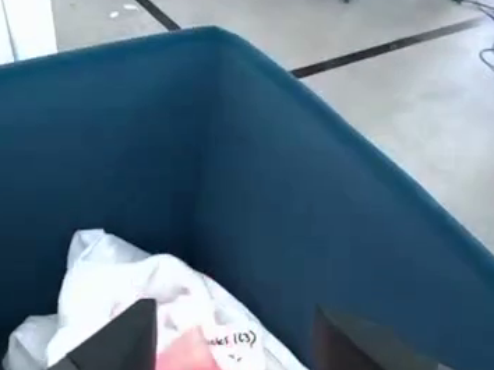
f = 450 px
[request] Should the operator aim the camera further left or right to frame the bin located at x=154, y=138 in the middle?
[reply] Left.
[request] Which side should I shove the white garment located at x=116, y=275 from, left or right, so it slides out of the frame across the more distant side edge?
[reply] Left.
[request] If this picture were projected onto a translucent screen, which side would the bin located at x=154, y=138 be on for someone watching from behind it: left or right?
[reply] Right.
